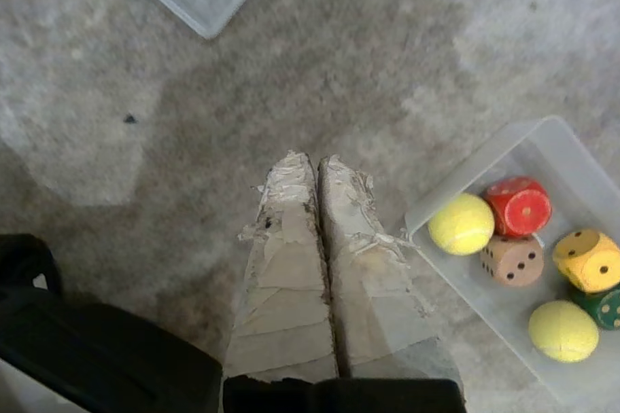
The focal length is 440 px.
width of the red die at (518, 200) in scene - 5.4 centimetres
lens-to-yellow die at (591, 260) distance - 43.8 centimetres
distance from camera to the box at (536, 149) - 46.0 centimetres
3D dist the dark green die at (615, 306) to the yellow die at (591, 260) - 6.1 centimetres
